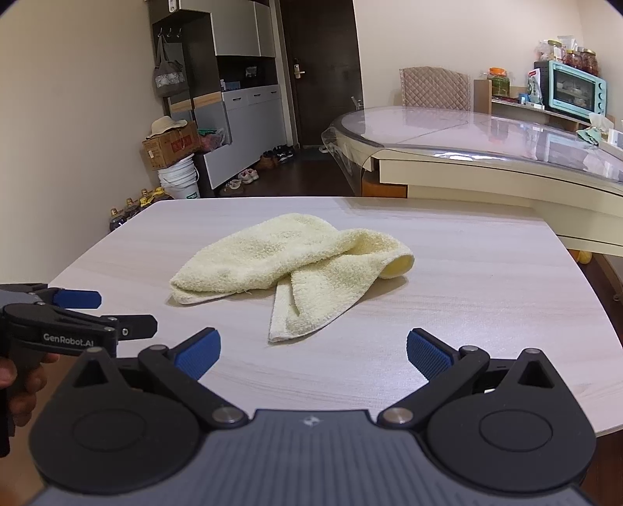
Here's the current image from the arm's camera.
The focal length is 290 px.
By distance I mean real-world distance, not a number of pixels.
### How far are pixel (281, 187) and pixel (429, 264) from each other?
roughly 2.24 m

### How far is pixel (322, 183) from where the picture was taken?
roughly 2.40 m

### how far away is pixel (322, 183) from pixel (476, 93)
roughly 1.45 m

